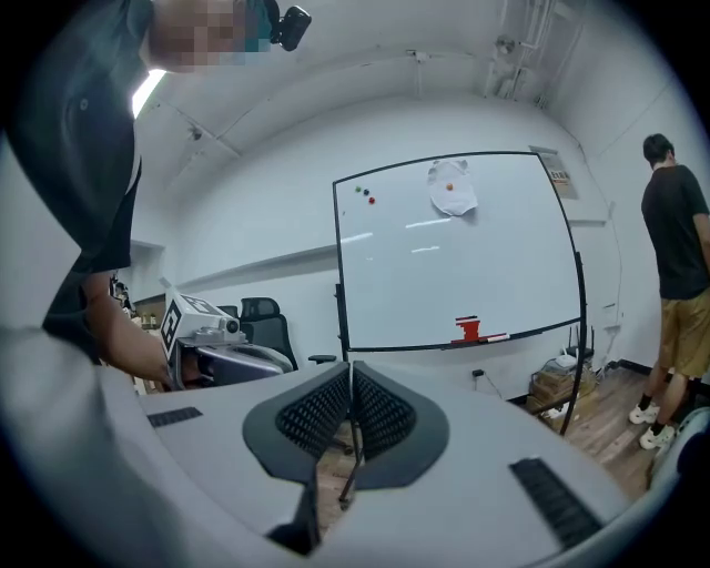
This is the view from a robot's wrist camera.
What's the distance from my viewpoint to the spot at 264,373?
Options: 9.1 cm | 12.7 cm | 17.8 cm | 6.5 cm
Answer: 12.7 cm
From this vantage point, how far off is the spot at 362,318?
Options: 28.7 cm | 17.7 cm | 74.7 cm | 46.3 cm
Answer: 74.7 cm
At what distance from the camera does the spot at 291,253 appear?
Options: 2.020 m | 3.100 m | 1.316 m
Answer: 1.316 m
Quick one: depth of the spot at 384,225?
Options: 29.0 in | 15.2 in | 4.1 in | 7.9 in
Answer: 29.0 in
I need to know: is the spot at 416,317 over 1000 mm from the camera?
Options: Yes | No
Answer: No
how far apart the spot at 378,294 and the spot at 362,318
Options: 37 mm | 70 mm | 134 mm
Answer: 134 mm
